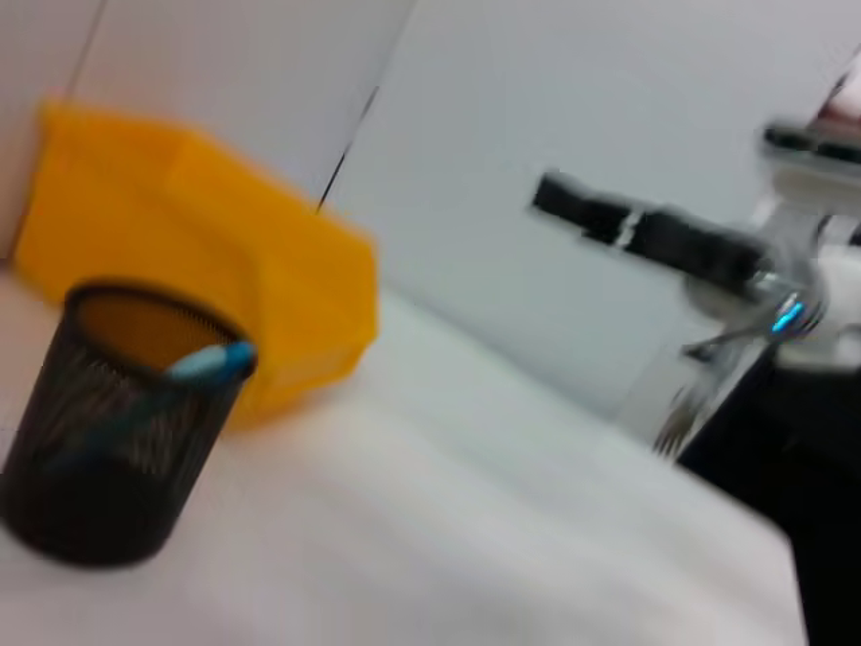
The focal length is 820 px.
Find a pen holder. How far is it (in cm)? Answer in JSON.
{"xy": [105, 508], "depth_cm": 34.6}
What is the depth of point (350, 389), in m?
0.64
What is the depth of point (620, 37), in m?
0.81
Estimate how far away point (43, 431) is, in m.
0.34
